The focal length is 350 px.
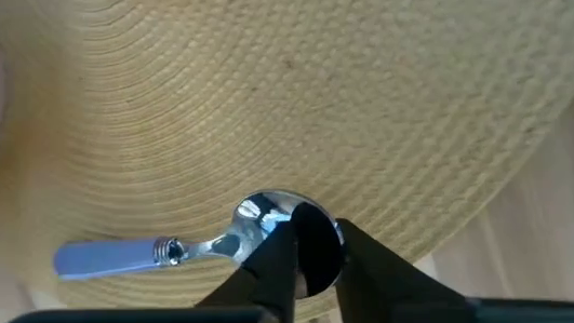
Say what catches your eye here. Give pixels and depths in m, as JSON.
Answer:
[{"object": "round tan mat", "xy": [285, 99], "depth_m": 0.132}, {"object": "metal spoon", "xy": [199, 245], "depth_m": 0.155}]

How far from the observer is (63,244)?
184 millimetres

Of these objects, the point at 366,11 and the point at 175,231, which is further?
the point at 175,231

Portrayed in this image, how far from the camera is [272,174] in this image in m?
0.139

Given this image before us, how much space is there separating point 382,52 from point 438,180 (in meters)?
0.047

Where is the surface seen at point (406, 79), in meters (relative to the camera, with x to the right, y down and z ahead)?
(0.040, -0.027, 0.118)

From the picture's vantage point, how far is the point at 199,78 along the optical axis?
0.142m

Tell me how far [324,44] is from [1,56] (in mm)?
164

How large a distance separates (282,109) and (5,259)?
0.197m

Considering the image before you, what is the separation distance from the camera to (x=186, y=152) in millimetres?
150

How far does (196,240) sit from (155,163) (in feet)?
0.129

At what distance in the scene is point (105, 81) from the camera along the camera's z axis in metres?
0.157

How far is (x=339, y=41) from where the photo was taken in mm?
123

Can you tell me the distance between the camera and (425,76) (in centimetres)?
11.6

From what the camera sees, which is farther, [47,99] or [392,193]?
[47,99]

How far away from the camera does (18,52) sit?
0.551 ft

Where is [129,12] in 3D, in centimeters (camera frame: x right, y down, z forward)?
(-6.6, -6.2, 14.6)

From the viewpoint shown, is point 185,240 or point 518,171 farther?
point 185,240
